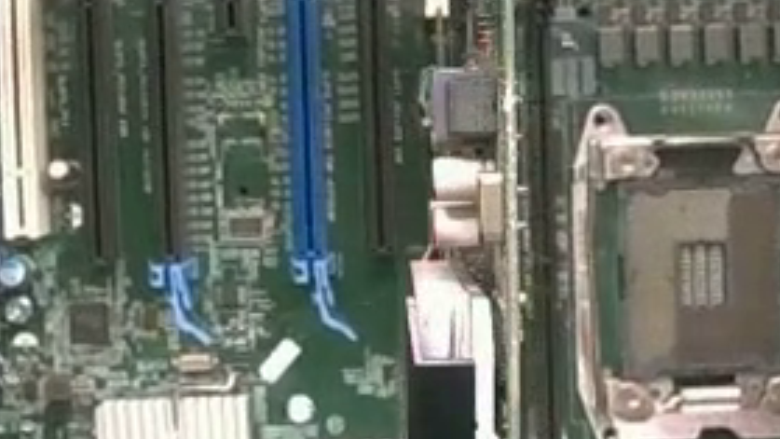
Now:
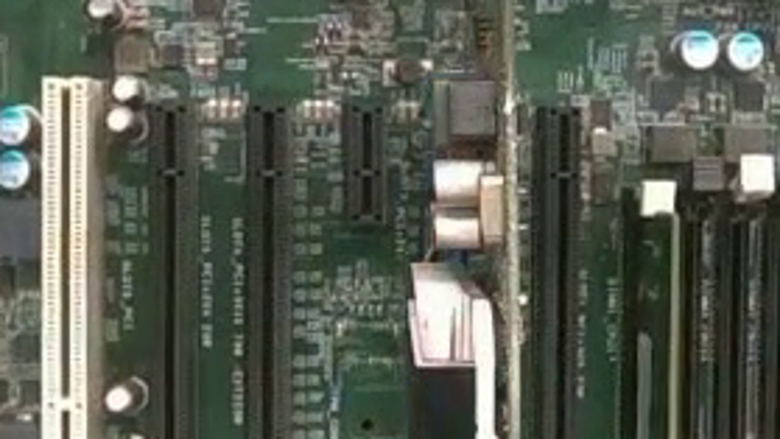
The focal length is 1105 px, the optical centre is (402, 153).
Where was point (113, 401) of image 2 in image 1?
[54, 170]
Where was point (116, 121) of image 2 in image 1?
out of view
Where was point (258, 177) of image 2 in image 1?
[153, 7]
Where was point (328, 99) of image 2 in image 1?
out of view
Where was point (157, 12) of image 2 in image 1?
out of view
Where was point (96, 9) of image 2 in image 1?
out of view
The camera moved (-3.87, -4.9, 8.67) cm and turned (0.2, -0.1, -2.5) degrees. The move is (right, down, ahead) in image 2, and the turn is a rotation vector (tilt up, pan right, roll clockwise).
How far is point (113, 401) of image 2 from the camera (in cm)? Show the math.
Match in image 1: (54, 170)
Lens distortion: small
Without the rotation = (54, 170) rotated by (-0.2, 0.1, 2.5) degrees = (56, 159)
Shift in y = 159 − 401 = -242 px
Pixels from centre = 159 − 153 = 6 px
Depth = (focal length × move down − pixels from centre × move ahead) ÷ shift = (1105 × (-4.9) − 6 × 8.67) ÷ (-242) = (-5414.5 − 52.02) ÷ (-242) = -5466.52 ÷ (-242) = 22.6 cm
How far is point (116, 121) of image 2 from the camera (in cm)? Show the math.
Match in image 1: out of view, so can't triangulate
Depth by eye ≈ 22.4 cm
